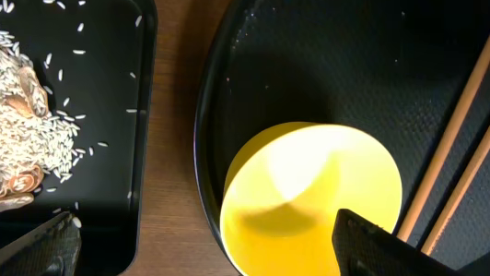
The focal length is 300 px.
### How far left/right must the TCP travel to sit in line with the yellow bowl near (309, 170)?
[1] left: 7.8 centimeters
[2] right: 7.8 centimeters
[2]

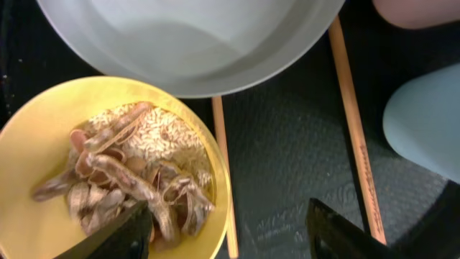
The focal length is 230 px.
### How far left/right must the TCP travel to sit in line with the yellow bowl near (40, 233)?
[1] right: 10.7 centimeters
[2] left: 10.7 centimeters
[2]

